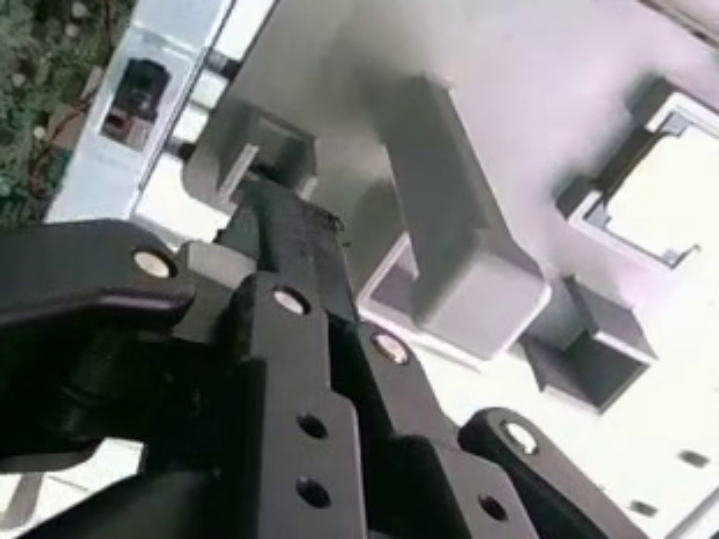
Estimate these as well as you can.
pixel (380,65) distance to camera (inches) ... 14.2
pixel (299,535) distance to camera (inches) ... 3.0
pixel (230,452) depth (from camera) (inches) ... 3.5
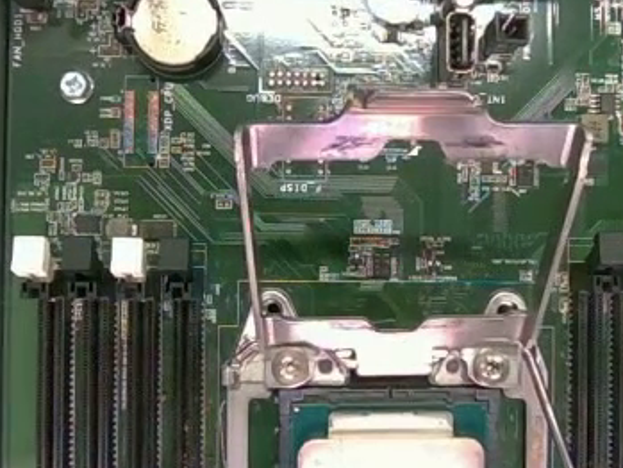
pixel (475,193) distance to camera (inches) ... 6.6
pixel (277,347) distance to camera (inches) ... 6.4
pixel (572,467) depth (from camera) (inches) ... 6.5
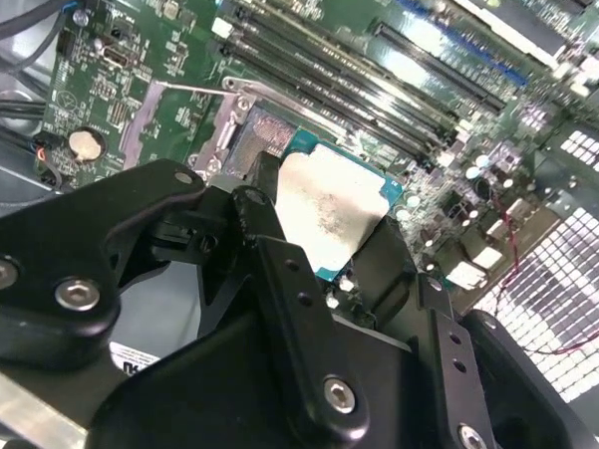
pixel (472,411) distance to camera (inches) ... 2.9
pixel (32,415) distance to camera (inches) ... 2.1
pixel (8,236) depth (from camera) (inches) ... 2.5
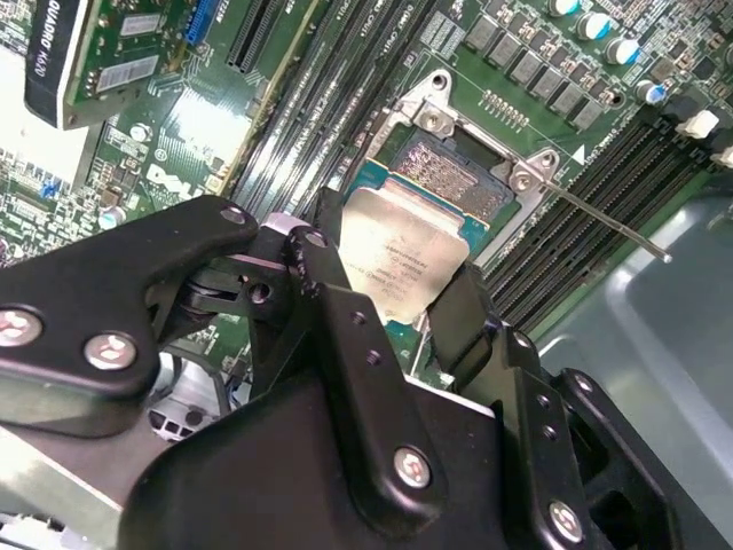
pixel (683,260) distance to camera (inches) ... 7.4
pixel (249,34) distance to camera (inches) ... 6.3
pixel (535,175) depth (from camera) (inches) ... 7.4
